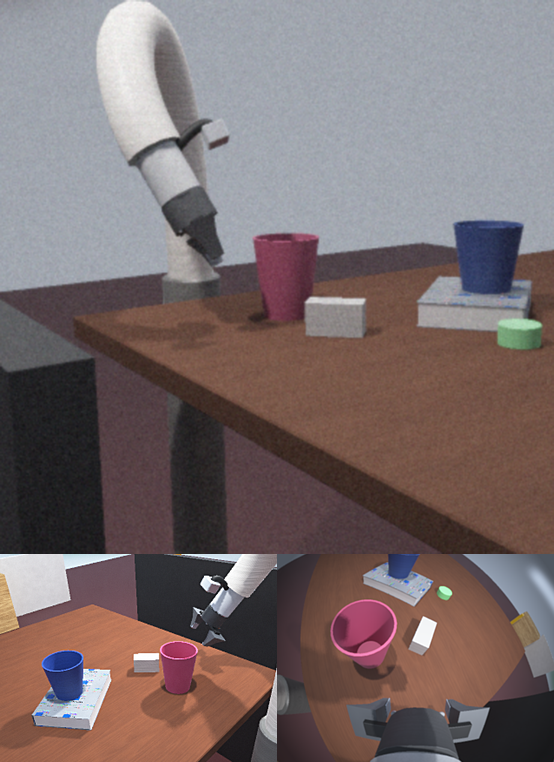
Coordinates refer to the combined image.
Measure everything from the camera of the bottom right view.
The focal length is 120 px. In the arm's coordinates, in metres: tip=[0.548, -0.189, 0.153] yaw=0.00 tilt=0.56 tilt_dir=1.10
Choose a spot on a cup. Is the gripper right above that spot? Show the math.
Cup: pixel (364, 631)
Going straight down, the gripper lands at: (405, 702)
Error right in the picture: about -0.090 m
Error up in the picture: about 0.118 m
Picture right, in the arm's axes = (cos(yaw), sin(yaw)) = (cos(0.00), sin(0.00)) = (1.000, 0.000)
Picture up, in the arm's axes = (-sin(yaw), cos(yaw)) = (0.000, 1.000)
Move = error right * picture right + error up * picture up = -0.090 * (1.000, 0.000) + 0.118 * (0.000, 1.000) = (-0.090, 0.118) m
New position = tip + move = (0.548, -0.189) + (-0.090, 0.118) = (0.458, -0.071) m
Length of the move = sqrt((-0.090)^2 + 0.118^2) = 0.148 m
Lined up (within 0.02 m)? 0.148 >= 0.02, so no
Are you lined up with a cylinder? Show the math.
Cylinder: pixel (444, 593)
Going straight down, the gripper lands at: (405, 702)
Error right in the picture: about 0.099 m
Error up in the picture: about 0.311 m
Picture right, in the arm's axes = (cos(yaw), sin(yaw)) = (cos(0.00), sin(0.00)) = (1.000, 0.000)
Picture up, in the arm's axes = (-sin(yaw), cos(yaw)) = (0.000, 1.000)
Move = error right * picture right + error up * picture up = 0.099 * (1.000, 0.000) + 0.311 * (0.000, 1.000) = (0.099, 0.311) m
New position = tip + move = (0.548, -0.189) + (0.099, 0.311) = (0.647, 0.122) m
Length of the move = sqrt(0.099^2 + 0.311^2) = 0.326 m
Lined up (within 0.02 m)? 0.326 >= 0.02, so no
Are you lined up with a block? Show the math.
Block: pixel (423, 636)
Going straight down, the gripper lands at: (405, 702)
Error right in the picture: about 0.022 m
Error up in the picture: about 0.123 m
Picture right, in the arm's axes = (cos(yaw), sin(yaw)) = (cos(0.00), sin(0.00)) = (1.000, 0.000)
Picture up, in the arm's axes = (-sin(yaw), cos(yaw)) = (0.000, 1.000)
Move = error right * picture right + error up * picture up = 0.022 * (1.000, 0.000) + 0.123 * (0.000, 1.000) = (0.022, 0.123) m
New position = tip + move = (0.548, -0.189) + (0.022, 0.123) = (0.570, -0.066) m
Length of the move = sqrt(0.022^2 + 0.123^2) = 0.125 m
Lined up (within 0.02 m)? 0.125 >= 0.02, so no
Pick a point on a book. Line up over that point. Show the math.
Book: pixel (398, 586)
Going straight down, the gripper lands at: (405, 702)
Error right in the picture: about -0.044 m
Error up in the picture: about 0.280 m
Picture right, in the arm's axes = (cos(yaw), sin(yaw)) = (cos(0.00), sin(0.00)) = (1.000, 0.000)
Picture up, in the arm's axes = (-sin(yaw), cos(yaw)) = (0.000, 1.000)
Move = error right * picture right + error up * picture up = -0.044 * (1.000, 0.000) + 0.280 * (0.000, 1.000) = (-0.044, 0.280) m
New position = tip + move = (0.548, -0.189) + (-0.044, 0.280) = (0.504, 0.091) m
Length of the move = sqrt((-0.044)^2 + 0.280^2) = 0.283 m
Lined up already (within 0.02 m)? 0.283 >= 0.02, so no
